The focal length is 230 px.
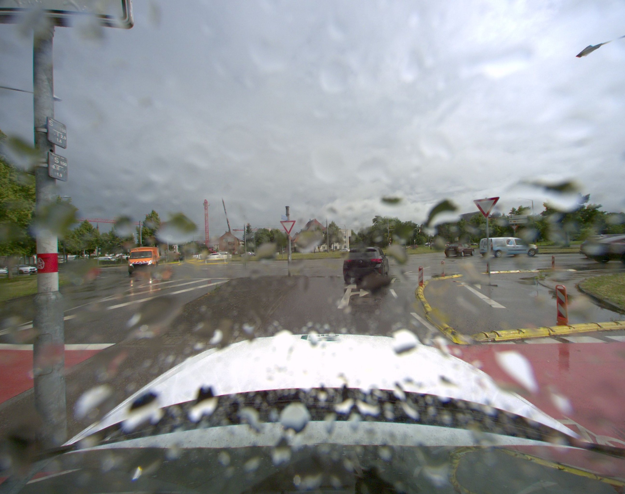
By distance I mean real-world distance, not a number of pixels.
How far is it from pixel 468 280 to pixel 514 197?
11.3 feet

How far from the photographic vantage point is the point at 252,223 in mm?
12035

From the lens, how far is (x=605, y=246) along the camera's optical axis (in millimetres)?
13123

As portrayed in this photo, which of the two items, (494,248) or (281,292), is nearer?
(281,292)

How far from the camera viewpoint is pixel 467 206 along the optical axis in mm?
9123

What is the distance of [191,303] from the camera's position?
6508 mm

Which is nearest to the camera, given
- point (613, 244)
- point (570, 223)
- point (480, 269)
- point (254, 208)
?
point (480, 269)

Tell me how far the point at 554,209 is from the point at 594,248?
38638 millimetres

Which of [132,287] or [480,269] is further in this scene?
[132,287]

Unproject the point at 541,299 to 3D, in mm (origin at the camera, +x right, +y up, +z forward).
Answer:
(4158, -993, 4325)

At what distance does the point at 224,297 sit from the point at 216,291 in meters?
1.30

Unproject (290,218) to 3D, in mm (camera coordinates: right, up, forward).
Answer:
(-1432, 1413, 12517)

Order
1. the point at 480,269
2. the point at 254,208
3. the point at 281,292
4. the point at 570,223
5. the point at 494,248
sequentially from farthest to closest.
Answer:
the point at 570,223 → the point at 494,248 → the point at 254,208 → the point at 480,269 → the point at 281,292

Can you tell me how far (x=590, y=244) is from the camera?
45.5 feet

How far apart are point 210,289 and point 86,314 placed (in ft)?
10.8

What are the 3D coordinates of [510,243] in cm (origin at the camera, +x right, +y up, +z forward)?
(1742, 17, 2107)

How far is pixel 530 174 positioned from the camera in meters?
7.98

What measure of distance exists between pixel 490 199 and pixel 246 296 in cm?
930

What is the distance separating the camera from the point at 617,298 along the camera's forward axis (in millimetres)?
5432

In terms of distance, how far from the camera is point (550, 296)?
4.26 meters

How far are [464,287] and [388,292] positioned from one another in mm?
2516

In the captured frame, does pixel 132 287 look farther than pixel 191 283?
Yes

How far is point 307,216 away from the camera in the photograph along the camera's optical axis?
12.1 meters
